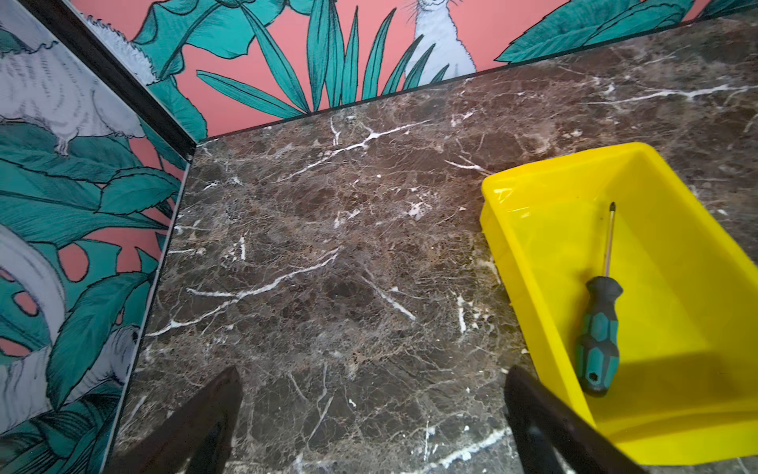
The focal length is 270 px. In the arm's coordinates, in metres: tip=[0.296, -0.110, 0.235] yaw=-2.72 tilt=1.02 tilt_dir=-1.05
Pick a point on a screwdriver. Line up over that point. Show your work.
Screwdriver: at (598, 324)
Where the gripper would land: (402, 397)
Gap right in the image ≈ 0.194 m
Gap up in the image ≈ 0.053 m
Image right, in the arm's axes = (cos(yaw), sin(yaw)) = (cos(-2.72), sin(-2.72)) = (-0.912, -0.409)
Image up, in the arm's axes = (-sin(yaw), cos(yaw)) = (0.409, -0.912)
Move = gap right × image right + gap up × image up = 0.194 × (-0.912, -0.409) + 0.053 × (0.409, -0.912) = (-0.155, -0.128) m
Target = tip + move = (0.296, -0.110) + (-0.155, -0.128) = (0.141, -0.238) m
Length of the move = √((-0.155)² + (-0.128)²) = 0.201 m
Lined up before moving (within 0.02 m)? 0.201 ≥ 0.02, so no
